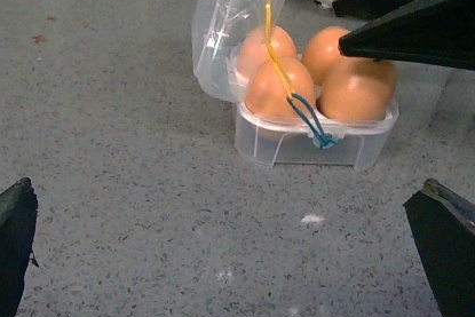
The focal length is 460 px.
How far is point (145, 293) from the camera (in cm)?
20.5
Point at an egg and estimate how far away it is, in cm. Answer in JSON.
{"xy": [358, 86], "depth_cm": 26.3}
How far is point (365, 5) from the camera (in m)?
0.286
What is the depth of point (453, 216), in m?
0.086
